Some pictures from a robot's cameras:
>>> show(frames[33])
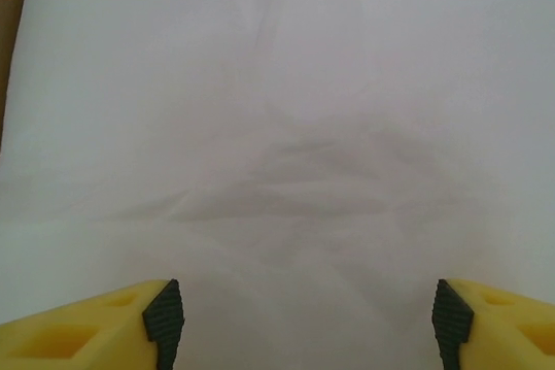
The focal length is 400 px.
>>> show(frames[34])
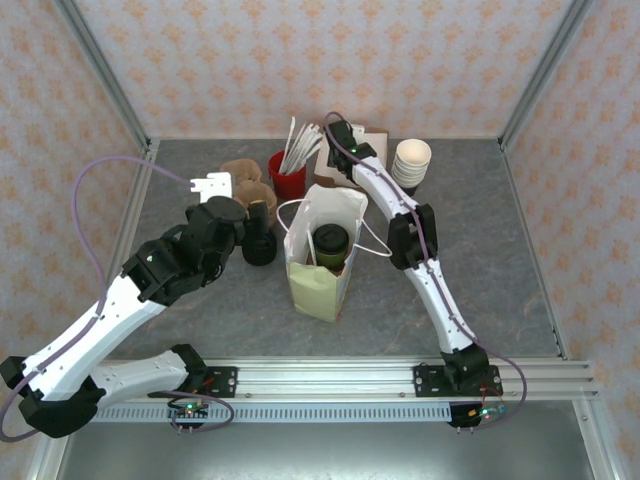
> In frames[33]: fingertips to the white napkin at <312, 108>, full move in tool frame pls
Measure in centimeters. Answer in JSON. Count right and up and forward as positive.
{"right_cm": 0.2, "up_cm": 3.1, "forward_cm": 4.2}
